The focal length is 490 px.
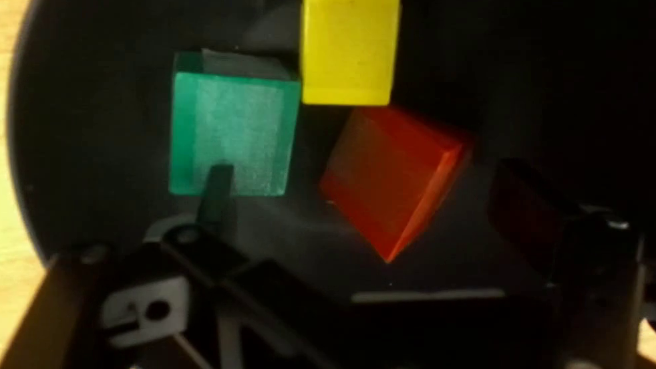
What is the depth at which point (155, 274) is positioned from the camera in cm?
9.9

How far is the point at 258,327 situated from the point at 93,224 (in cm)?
9.9

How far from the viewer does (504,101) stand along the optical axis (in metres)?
0.173

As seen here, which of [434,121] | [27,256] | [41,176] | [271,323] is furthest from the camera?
[27,256]

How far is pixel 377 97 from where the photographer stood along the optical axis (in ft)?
0.485

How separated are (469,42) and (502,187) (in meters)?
0.051

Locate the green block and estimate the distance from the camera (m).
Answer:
[236,119], 0.146 m

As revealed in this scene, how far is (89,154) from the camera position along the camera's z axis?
5.97 inches

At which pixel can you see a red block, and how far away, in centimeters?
(389,180), 16.1 centimeters

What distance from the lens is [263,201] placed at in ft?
0.632

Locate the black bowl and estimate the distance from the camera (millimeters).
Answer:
(576,33), 152 millimeters

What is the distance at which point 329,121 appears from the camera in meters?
0.181

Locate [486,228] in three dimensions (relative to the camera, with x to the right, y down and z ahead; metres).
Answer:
(0.059, 0.016, 0.188)

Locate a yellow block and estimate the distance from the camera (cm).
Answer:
[350, 43], 14.1 cm

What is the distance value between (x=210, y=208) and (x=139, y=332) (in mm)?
37

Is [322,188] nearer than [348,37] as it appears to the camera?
No

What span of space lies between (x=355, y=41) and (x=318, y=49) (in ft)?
0.035

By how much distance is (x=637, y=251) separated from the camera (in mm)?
104

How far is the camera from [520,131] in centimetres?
17.4

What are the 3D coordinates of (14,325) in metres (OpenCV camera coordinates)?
(-0.143, 0.065, 0.217)
